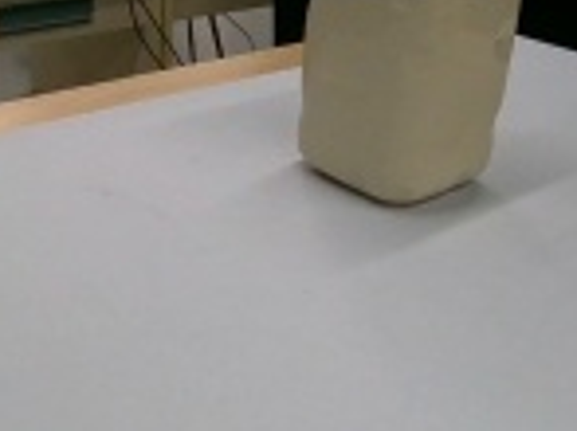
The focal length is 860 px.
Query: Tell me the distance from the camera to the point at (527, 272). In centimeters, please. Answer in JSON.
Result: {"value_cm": 38.2}
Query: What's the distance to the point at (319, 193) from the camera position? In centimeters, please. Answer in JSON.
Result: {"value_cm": 43.3}
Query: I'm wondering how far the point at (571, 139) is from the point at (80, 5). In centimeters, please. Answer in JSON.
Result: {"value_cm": 131.5}
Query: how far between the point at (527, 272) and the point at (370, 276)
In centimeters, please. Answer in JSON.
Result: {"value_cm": 7.0}
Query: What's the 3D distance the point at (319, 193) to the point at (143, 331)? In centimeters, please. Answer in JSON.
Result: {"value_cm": 14.6}
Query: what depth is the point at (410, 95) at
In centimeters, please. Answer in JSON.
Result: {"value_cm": 39.3}
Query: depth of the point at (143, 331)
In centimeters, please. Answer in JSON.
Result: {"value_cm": 31.6}
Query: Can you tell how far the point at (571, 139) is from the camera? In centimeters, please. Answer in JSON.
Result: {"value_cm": 52.6}
